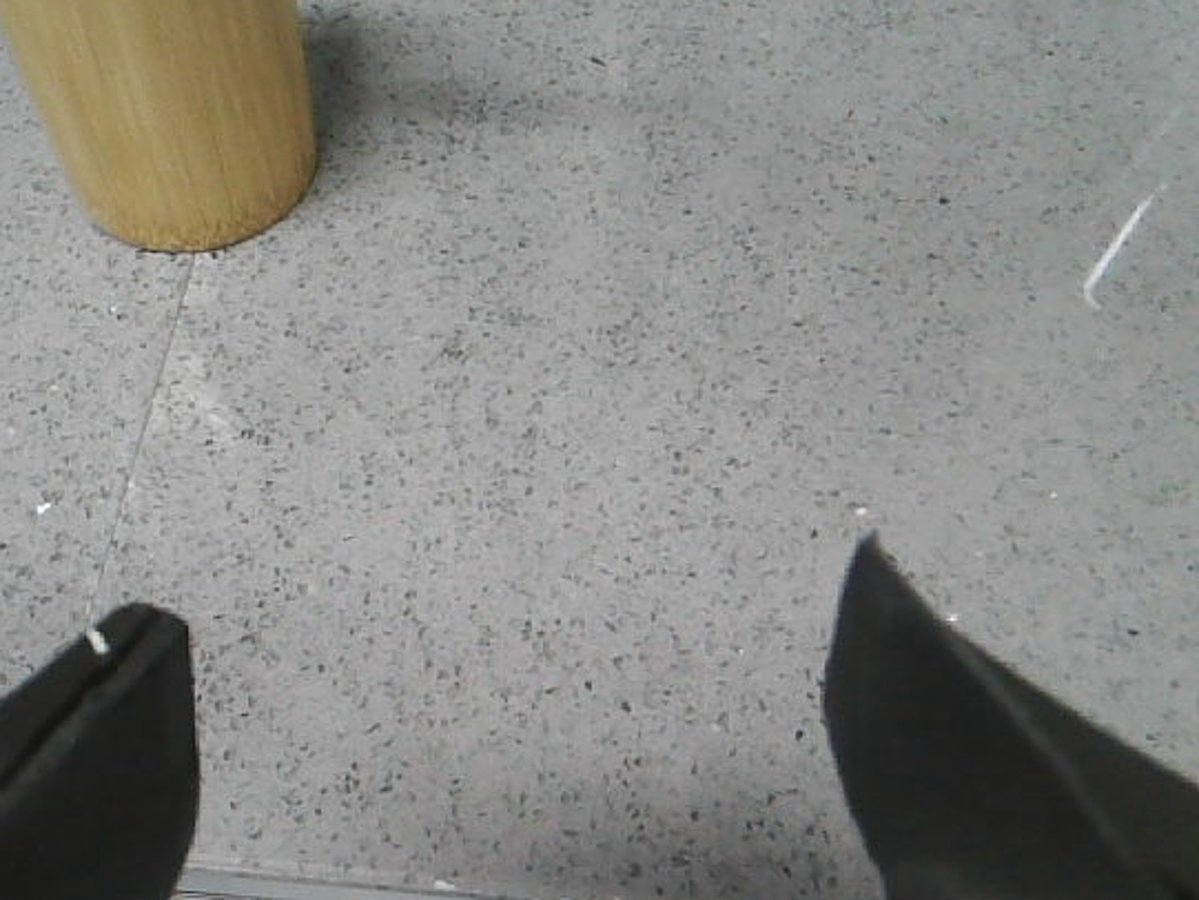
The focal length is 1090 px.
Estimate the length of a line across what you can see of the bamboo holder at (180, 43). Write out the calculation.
Actual size ≈ 7.4 cm
Endpoints: (21, 67), (298, 26)
Apparent size = √((298 − 21)² + (67 − 26)²) = 280 px
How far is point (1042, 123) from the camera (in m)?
0.377
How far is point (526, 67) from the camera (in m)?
0.391
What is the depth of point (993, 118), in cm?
37.8
